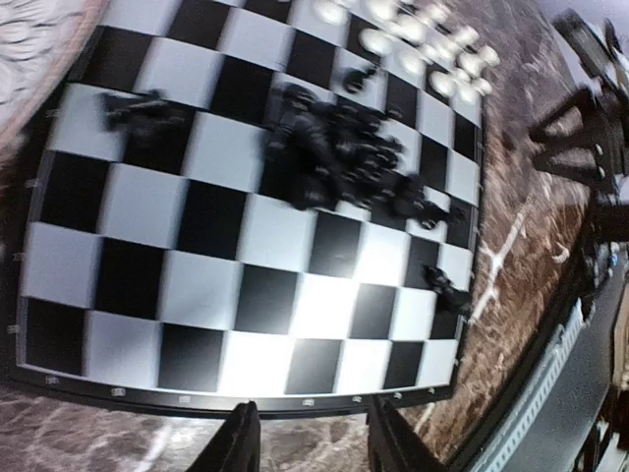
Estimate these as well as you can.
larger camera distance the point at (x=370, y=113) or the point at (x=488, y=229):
The point at (x=488, y=229)
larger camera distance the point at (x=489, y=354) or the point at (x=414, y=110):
The point at (x=489, y=354)
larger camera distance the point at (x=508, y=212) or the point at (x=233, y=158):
The point at (x=508, y=212)
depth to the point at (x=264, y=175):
6.1 inches
